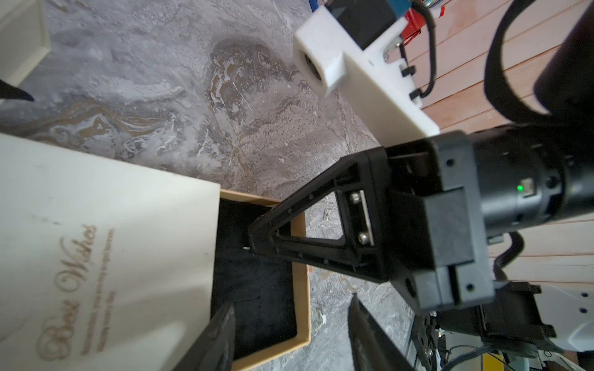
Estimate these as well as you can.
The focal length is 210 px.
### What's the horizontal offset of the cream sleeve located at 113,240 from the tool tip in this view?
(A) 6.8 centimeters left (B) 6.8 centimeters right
(A) 6.8 centimeters left

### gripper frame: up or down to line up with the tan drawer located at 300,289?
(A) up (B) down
(B) down

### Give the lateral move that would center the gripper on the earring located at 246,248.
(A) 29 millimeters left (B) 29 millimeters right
(A) 29 millimeters left

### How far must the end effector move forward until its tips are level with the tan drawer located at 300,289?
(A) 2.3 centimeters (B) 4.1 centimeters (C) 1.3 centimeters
(B) 4.1 centimeters

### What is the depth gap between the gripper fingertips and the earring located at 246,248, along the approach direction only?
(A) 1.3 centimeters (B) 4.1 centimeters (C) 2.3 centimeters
(B) 4.1 centimeters

